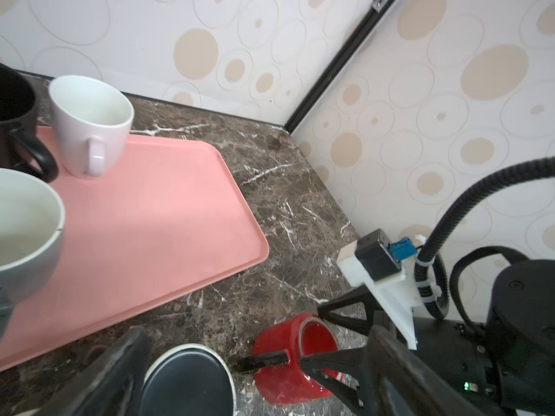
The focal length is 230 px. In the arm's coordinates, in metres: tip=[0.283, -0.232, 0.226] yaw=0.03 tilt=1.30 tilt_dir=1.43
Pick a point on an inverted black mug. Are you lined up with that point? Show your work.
Inverted black mug: pixel (190, 379)
Spot straight below the gripper: (168, 390)
Error right in the image: about 0.015 m
Error up in the image: about 0.009 m
Image right, in the arm's axes = (cos(yaw), sin(yaw)) = (cos(0.03), sin(0.03)) = (1.000, 0.030)
Image up, in the arm's axes = (-sin(yaw), cos(yaw)) = (-0.030, 1.000)
Move = error right * image right + error up * image up = 0.015 * (1.000, 0.030) + 0.009 * (-0.030, 1.000) = (0.015, 0.009) m
Goal = tip + move = (0.283, -0.232) + (0.015, 0.009) = (0.298, -0.223) m
Length of the move = sqrt(0.015^2 + 0.009^2) = 0.017 m
Lined up (within 0.02 m)? 0.017 < 0.02, so yes
